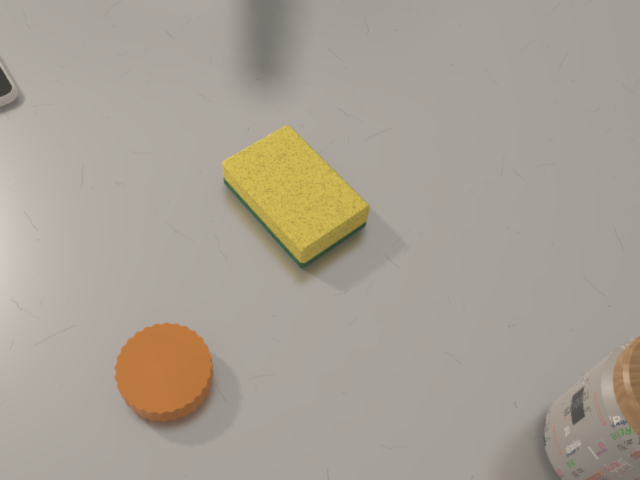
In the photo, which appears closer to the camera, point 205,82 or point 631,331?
point 631,331

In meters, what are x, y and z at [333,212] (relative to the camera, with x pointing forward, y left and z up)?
(0.461, -0.009, 0.019)

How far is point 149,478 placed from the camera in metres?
0.39

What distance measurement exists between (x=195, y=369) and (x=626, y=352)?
0.24 meters

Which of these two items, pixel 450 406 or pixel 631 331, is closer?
pixel 450 406

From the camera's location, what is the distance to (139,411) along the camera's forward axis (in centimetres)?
39.3

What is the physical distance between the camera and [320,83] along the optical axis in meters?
0.56

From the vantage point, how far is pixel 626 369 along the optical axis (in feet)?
1.07

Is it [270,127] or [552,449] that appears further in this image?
[270,127]

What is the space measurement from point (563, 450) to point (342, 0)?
42.3 cm

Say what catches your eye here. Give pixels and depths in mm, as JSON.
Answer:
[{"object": "cap", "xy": [164, 372], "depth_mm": 402}]

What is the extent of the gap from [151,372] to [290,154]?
180mm

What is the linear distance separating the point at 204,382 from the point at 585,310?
260mm

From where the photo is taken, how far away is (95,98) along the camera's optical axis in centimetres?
53.1

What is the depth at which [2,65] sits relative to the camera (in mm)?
532

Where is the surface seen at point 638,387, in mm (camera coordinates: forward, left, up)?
(320, -150, -70)

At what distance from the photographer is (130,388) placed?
39.5cm

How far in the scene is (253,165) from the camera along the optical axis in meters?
0.48
